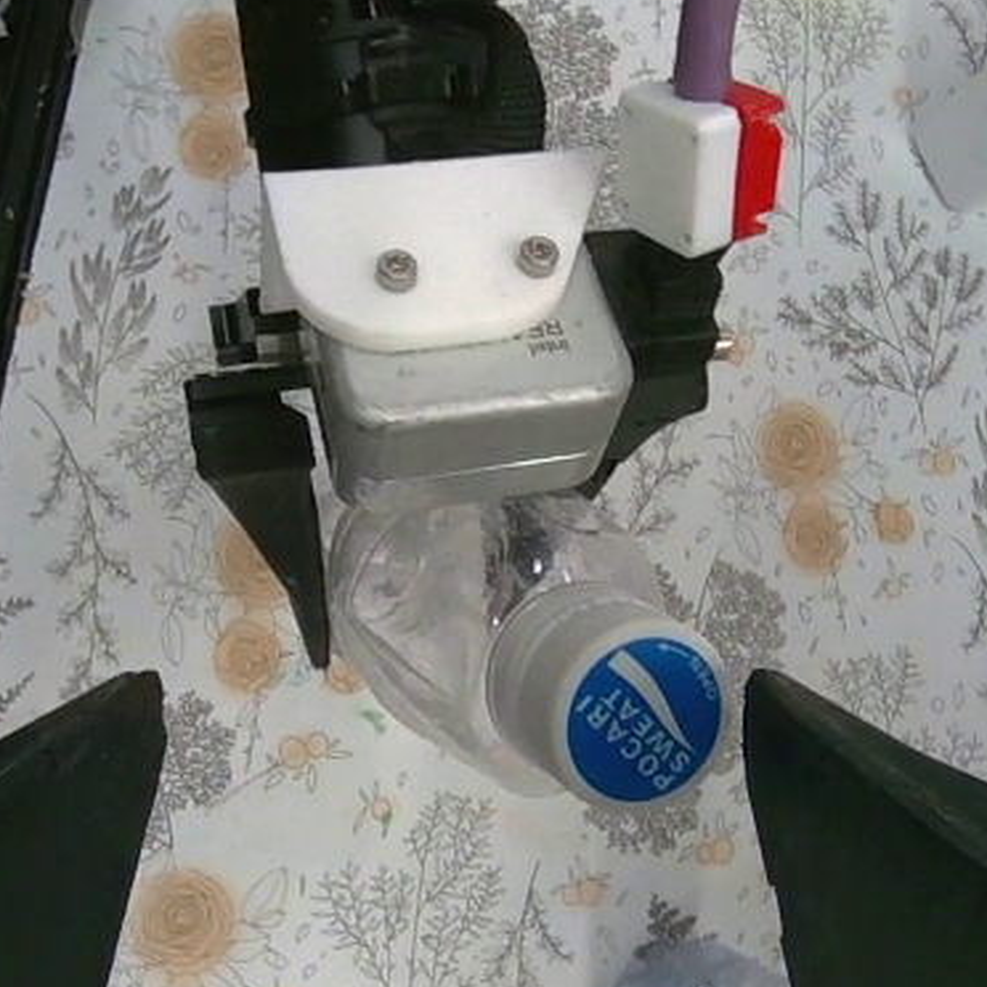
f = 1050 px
Is the gap between the fingertips and the white-rimmed blue bottle cap at [608, 699] smaller than 54 millimeters? Write 1 for yes and 0 for no. Answer: 1
